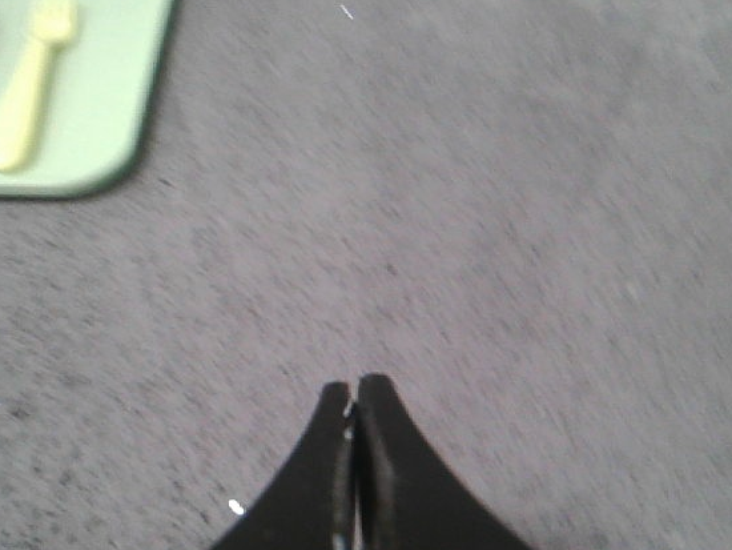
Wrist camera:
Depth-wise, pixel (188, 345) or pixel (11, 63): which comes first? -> In the comparison between pixel (188, 345) and pixel (11, 63), the closer to the camera is pixel (188, 345).
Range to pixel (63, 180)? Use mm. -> The distance between the camera and pixel (63, 180) comes out to 321 mm.
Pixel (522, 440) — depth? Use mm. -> The distance between the lens and pixel (522, 440) is 265 mm.
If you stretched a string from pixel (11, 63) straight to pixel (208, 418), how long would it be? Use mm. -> The distance separating pixel (11, 63) and pixel (208, 418) is roughly 272 mm.
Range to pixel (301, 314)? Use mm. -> Looking through the camera, pixel (301, 314) is about 294 mm away.
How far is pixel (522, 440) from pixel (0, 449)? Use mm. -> A straight line from pixel (522, 440) to pixel (0, 449) would be 199 mm long.
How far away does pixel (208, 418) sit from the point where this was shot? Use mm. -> From where the picture was taken, pixel (208, 418) is about 260 mm away.
